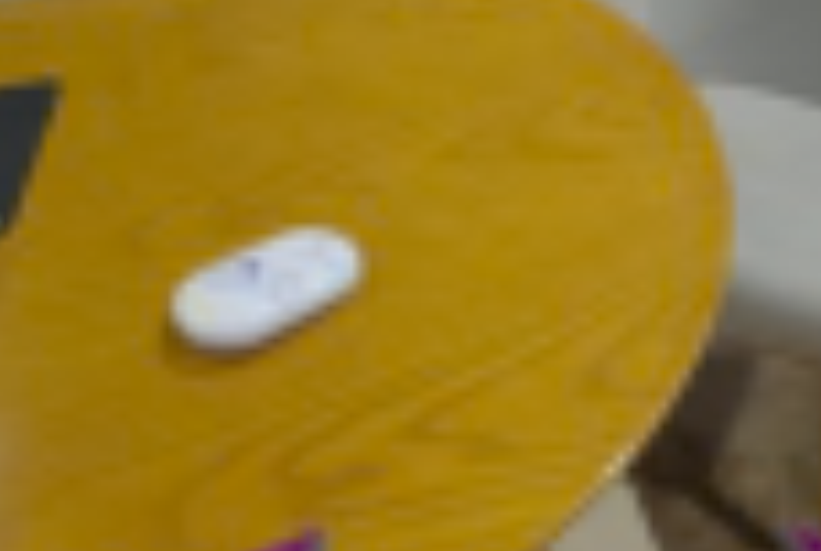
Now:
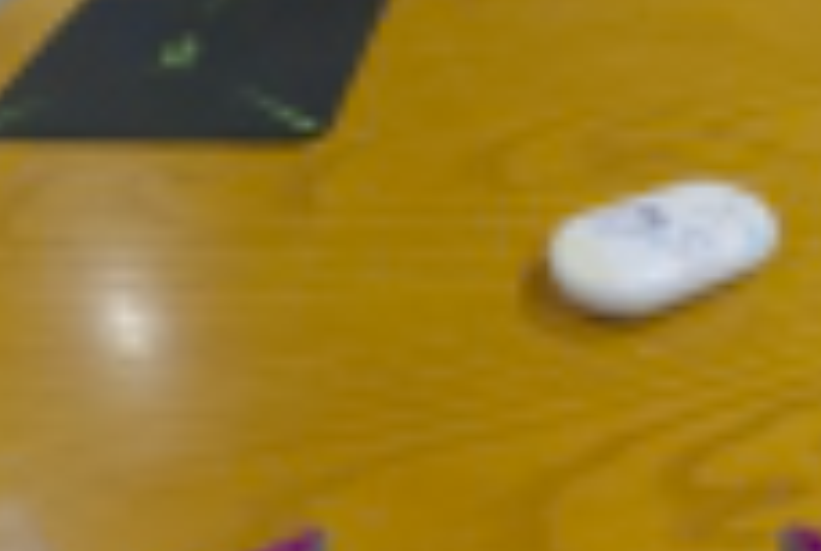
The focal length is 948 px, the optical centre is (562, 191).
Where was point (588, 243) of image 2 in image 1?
[201, 295]
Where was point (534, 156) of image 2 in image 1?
[170, 227]
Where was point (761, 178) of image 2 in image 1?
[355, 218]
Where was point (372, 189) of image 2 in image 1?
[44, 273]
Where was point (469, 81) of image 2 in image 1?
[120, 167]
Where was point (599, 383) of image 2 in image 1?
[220, 408]
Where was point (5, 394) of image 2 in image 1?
out of view
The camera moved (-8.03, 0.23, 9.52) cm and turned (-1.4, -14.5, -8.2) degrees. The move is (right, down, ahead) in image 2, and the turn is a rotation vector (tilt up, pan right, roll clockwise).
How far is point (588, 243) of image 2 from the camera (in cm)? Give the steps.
In image 1: (201, 295)
Lens distortion: too large to triangulate
Depth by eye ≈ 40.1 cm
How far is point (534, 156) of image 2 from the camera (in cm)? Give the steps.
In image 1: (170, 227)
Lens distortion: too large to triangulate
Depth by eye ≈ 48.7 cm
